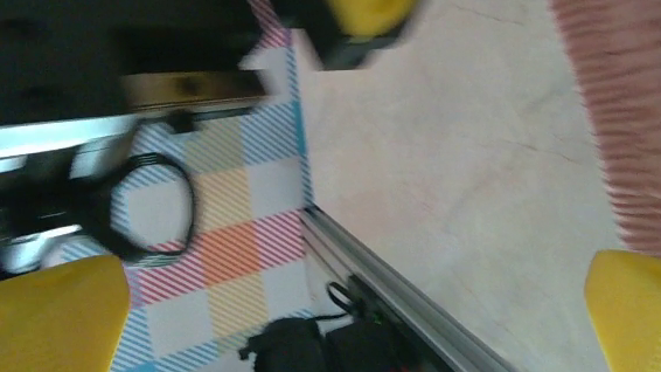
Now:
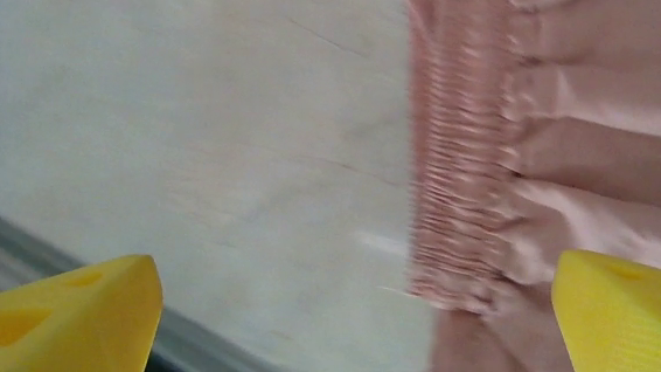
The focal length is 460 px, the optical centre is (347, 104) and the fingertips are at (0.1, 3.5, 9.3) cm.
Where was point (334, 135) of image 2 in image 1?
[512, 114]
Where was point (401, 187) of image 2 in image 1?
[580, 163]
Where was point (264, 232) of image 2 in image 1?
[472, 219]
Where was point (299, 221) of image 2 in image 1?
[497, 207]
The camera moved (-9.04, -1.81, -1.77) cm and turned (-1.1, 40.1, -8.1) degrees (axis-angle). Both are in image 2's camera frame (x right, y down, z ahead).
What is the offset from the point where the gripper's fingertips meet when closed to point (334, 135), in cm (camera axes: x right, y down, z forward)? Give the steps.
Match in image 1: (512, 114)
Lens distortion: small
With the camera's turn undone = (512, 114) rotated by (1.1, -40.1, 8.1) degrees = (175, 104)
Shift in x = 175 - 334 = -159 px
Pixels from centre = 175 - 347 = -172 px
Depth = (focal length * move right - pixels from centre * move ahead) / shift = (460 * (-9.04) - (-172) * (-1.77)) / (-159) = (-4158.4 - 304.44) / (-159) = -4462.84 / (-159) = 28.1 cm
Right of the camera = (x - centre x) * depth / focal length = (334 - 347) * 28.1 / 460 = -0.8 cm
Down from the camera = (y - centre y) * depth / focal length = (135 - 104) * 28.1 / 460 = 1.9 cm
Offset = (right, down, depth) - fingertips = (-0.8, 1.9, 28.1) - (0.1, 3.5, 9.3) = (-0.9, -1.6, 18.8) cm
Between the fingers? no
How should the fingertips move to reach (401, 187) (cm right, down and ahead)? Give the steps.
Match in image 1: (580, 163)
Lens distortion: small
With the camera's turn undone = (580, 163) rotated by (1.1, -40.1, 8.1) degrees = (231, 157)
Shift in x = 231 - 401 = -170 px
Pixels from centre = 231 - 347 = -116 px
Depth = (focal length * move right - pixels from centre * move ahead) / shift = (460 * (-9.04) - (-116) * (-1.77)) / (-170) = (-4158.4 - 205.32) / (-170) = -4363.72 / (-170) = 25.7 cm
Right of the camera = (x - centre x) * depth / focal length = (401 - 347) * 25.7 / 460 = 3.0 cm
Down from the camera = (y - centre y) * depth / focal length = (187 - 104) * 25.7 / 460 = 4.6 cm
Offset = (right, down, depth) - fingertips = (3.0, 4.6, 25.7) - (0.1, 3.5, 9.3) = (2.9, 1.1, 16.4) cm
Between the fingers? no
